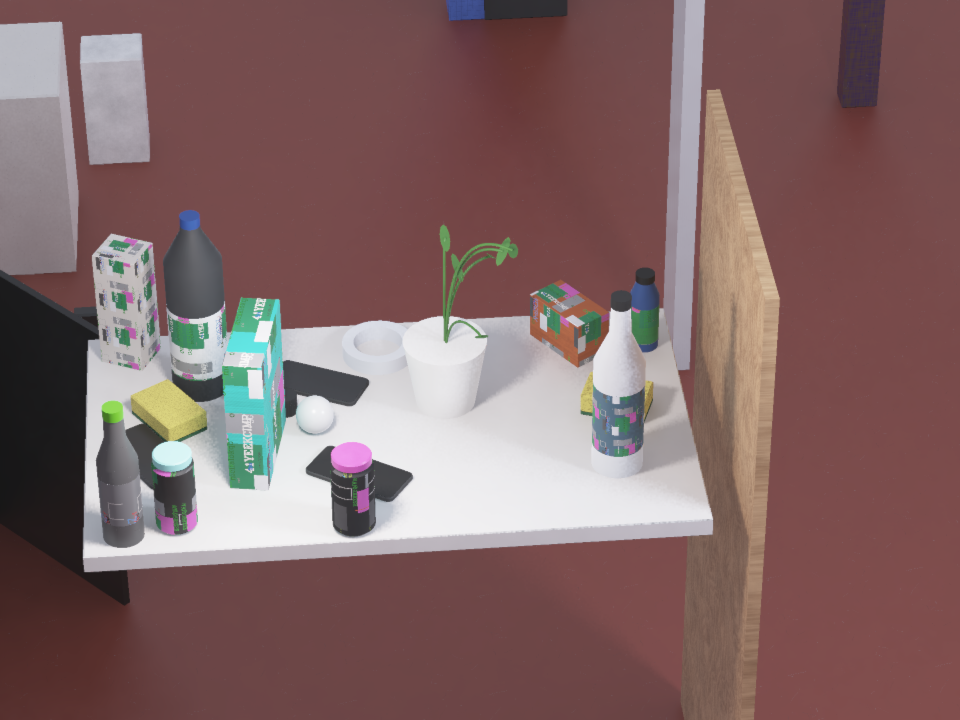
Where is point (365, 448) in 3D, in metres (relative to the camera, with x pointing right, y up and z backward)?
(-0.163, -0.126, -4.486)

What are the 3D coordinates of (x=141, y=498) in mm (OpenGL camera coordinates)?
(-484, -198, -4500)

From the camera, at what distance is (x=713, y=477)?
4936 mm

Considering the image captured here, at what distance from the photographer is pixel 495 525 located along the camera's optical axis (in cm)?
455.3

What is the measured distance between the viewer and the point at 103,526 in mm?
4512

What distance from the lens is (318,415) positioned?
4695 mm

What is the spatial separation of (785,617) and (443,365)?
1.263 m

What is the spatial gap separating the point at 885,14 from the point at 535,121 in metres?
0.956

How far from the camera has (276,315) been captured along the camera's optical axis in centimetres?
460.3

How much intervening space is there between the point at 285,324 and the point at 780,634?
134.4 centimetres

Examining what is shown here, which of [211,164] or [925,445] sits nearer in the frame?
[925,445]

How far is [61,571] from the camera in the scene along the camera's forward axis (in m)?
5.801

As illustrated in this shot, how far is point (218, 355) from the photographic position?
476.3 centimetres

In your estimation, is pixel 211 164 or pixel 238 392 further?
pixel 211 164

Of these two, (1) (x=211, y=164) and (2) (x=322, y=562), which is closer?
(2) (x=322, y=562)

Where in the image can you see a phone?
(323, 383)

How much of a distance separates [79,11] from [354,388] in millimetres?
2897

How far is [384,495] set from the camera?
459.7 centimetres
